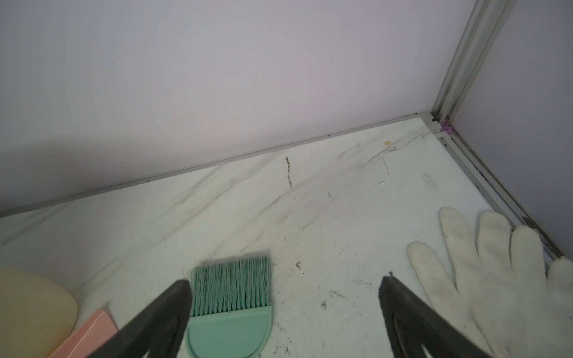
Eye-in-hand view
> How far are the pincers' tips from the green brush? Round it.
Roughly 9 inches.
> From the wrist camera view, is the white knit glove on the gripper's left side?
No.
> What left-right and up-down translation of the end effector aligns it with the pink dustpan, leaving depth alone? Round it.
11 inches left, then 10 inches down.
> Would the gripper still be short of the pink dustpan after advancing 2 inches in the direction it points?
Yes.
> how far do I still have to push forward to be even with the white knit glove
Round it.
Roughly 3 inches.
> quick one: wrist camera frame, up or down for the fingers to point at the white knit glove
Down.
